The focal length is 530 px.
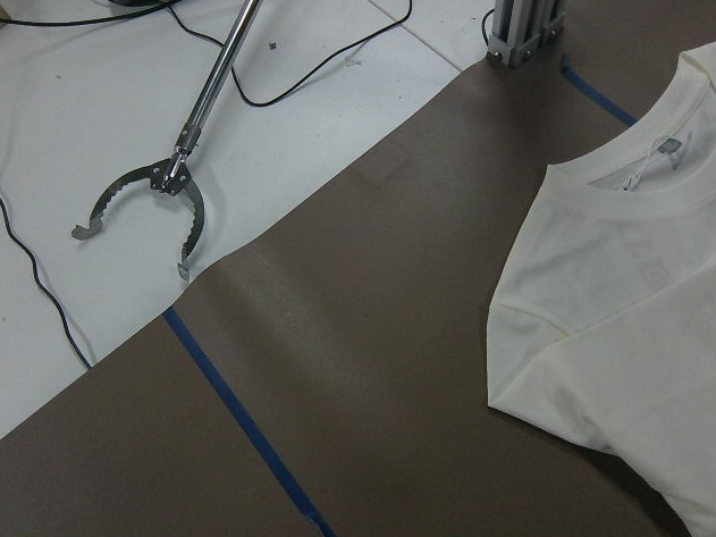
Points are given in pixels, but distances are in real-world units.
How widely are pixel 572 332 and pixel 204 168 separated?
0.44 m

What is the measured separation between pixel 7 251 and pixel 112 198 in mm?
136

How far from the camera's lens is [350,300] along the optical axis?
41.7 centimetres

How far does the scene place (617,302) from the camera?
388 millimetres

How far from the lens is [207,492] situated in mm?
376

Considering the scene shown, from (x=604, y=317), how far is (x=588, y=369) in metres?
0.04

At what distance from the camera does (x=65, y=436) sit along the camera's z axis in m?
0.41

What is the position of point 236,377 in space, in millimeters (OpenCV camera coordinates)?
(-93, 84, 405)

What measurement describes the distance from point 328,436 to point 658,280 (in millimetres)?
268

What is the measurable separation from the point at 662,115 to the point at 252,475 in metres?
0.44

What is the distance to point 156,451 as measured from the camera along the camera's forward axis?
0.39 metres

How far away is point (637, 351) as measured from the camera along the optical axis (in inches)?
14.64

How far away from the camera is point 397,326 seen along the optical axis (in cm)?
40.4

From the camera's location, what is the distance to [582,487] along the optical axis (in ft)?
1.13

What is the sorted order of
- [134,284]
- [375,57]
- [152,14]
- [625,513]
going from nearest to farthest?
[625,513], [134,284], [375,57], [152,14]

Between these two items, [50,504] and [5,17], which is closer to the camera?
[50,504]

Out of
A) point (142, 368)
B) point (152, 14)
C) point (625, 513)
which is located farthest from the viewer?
point (152, 14)

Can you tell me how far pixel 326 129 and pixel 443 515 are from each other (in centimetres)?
42.7

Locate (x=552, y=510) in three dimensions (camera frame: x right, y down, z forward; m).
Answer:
(0.126, 0.158, 0.343)

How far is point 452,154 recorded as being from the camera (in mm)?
455

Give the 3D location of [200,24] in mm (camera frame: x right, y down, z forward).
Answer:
(-210, -326, 705)

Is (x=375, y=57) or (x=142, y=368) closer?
(x=142, y=368)
